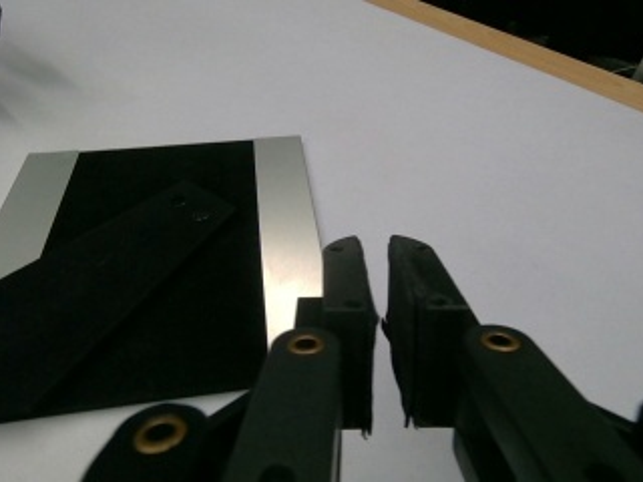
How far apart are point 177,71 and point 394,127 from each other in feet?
0.55

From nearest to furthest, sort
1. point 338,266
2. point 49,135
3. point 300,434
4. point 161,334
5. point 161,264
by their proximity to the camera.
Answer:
point 300,434
point 338,266
point 161,334
point 161,264
point 49,135

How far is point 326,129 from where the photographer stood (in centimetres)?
28.2

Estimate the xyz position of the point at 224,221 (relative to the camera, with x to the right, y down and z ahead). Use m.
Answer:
(-0.048, -0.010, 0.219)

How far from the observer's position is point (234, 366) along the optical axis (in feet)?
0.56

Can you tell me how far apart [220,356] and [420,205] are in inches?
5.17

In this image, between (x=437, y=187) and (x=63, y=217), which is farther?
(x=437, y=187)

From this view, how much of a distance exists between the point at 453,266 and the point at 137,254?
0.15m

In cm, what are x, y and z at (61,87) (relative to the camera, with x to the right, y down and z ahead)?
(-18.0, -10.7, 30.8)

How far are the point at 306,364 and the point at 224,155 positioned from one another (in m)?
0.21

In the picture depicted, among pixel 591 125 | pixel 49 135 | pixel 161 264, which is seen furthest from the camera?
pixel 591 125

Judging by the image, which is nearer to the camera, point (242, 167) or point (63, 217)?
point (63, 217)

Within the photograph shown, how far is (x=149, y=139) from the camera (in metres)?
0.27

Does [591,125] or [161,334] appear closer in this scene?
[161,334]

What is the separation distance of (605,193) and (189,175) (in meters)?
0.24

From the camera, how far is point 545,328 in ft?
0.62

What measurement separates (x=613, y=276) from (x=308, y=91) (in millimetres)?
224

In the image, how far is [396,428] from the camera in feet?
0.52

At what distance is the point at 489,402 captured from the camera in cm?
5.9

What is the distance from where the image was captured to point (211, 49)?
35.2cm

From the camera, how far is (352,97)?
31.0cm

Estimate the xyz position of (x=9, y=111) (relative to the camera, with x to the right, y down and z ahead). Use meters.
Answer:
(-0.201, -0.083, 0.286)

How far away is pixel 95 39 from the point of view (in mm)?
354
